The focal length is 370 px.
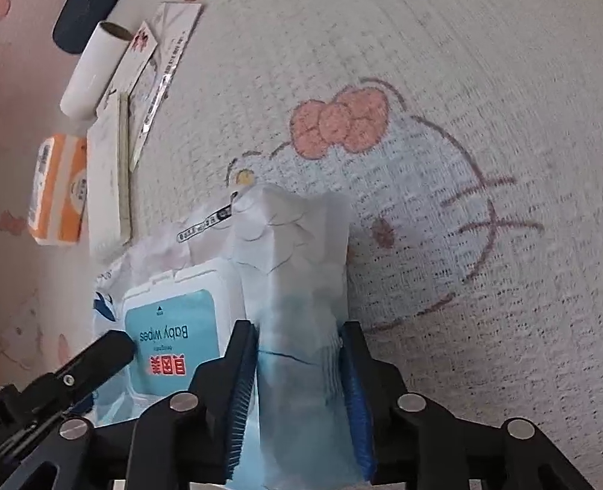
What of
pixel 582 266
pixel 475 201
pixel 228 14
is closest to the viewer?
pixel 582 266

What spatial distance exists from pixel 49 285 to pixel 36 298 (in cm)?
9.2

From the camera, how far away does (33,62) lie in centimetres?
41.2

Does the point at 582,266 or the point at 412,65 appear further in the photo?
the point at 412,65

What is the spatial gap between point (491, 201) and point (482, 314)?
3.7cm

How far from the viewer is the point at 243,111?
18.8 cm

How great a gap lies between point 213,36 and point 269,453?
0.234 meters

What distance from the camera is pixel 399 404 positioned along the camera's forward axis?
0.247 ft

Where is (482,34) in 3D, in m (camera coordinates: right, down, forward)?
(0.069, -0.078, 0.111)

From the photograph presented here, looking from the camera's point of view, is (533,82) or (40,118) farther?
(40,118)

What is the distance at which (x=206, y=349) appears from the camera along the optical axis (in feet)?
0.440

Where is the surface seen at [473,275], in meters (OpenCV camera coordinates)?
(0.057, 0.010, 0.114)

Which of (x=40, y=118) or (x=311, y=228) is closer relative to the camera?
(x=311, y=228)

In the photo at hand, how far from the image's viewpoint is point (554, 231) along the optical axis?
0.097m

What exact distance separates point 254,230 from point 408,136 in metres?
0.067

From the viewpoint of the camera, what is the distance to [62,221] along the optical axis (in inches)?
12.29

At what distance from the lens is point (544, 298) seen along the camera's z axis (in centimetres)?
9.8

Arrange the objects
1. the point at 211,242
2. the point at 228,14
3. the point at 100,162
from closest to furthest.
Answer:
the point at 211,242 < the point at 228,14 < the point at 100,162

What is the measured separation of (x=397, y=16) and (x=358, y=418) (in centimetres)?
15.0

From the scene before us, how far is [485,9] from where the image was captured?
10.9 cm

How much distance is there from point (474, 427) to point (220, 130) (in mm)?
186

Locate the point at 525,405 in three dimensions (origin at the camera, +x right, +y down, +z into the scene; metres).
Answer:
(0.074, 0.053, 0.098)

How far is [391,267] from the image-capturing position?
133 millimetres
